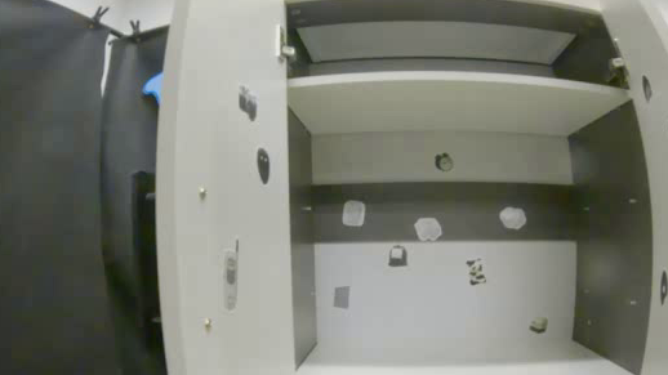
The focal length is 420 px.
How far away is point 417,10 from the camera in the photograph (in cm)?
55.3

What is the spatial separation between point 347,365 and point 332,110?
0.440 metres

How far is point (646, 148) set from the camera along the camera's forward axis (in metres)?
0.414

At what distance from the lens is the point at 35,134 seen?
2.508 ft

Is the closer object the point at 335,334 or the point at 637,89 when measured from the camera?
the point at 637,89

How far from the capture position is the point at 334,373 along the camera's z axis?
510mm

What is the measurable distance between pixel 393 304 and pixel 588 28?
2.082ft

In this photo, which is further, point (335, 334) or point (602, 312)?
point (335, 334)

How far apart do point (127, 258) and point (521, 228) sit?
35.77 inches

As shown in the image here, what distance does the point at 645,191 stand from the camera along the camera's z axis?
1.382ft

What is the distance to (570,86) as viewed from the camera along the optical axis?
0.482 metres

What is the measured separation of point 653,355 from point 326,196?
59.0 cm

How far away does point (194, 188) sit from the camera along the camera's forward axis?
25.6cm

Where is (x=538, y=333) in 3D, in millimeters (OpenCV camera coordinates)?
(376, 275, 636)

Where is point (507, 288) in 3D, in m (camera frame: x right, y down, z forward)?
(0.309, 0.186, 0.663)

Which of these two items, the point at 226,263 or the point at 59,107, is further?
the point at 59,107

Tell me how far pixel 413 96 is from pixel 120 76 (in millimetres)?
864

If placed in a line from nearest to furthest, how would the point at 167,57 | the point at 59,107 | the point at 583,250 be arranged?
1. the point at 167,57
2. the point at 583,250
3. the point at 59,107

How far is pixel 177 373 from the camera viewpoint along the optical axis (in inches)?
8.35

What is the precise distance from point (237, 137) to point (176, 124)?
10.1 cm

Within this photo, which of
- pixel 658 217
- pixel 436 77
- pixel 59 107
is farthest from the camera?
pixel 59 107

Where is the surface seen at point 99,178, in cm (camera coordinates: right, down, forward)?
(-58.7, -5.9, 93.6)

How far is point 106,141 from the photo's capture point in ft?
3.216
